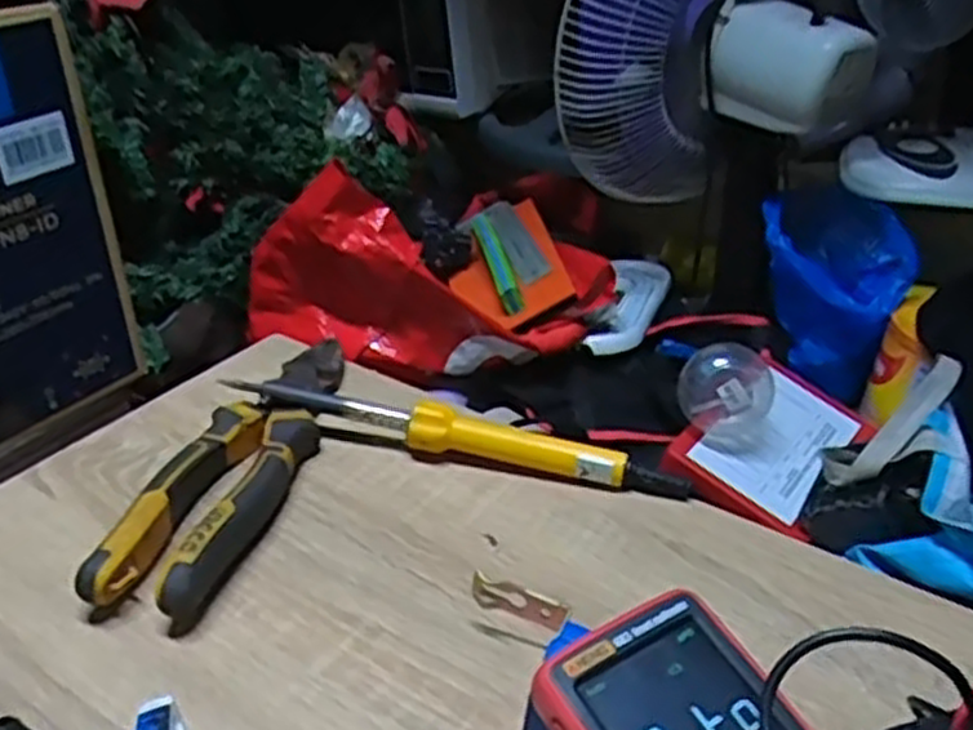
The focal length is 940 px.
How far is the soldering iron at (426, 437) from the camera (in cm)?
51.7
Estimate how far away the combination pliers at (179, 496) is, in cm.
50.5
